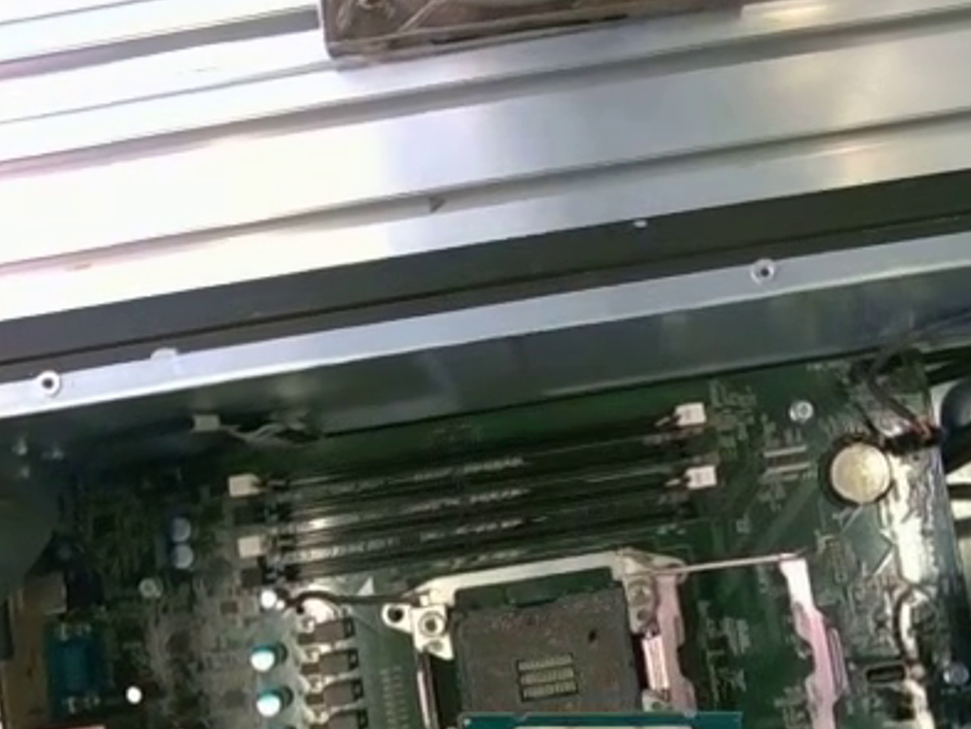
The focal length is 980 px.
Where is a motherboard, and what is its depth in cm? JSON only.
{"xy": [290, 604], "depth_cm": 33.0}
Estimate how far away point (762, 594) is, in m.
0.328
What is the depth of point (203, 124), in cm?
37.0
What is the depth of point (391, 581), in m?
0.330
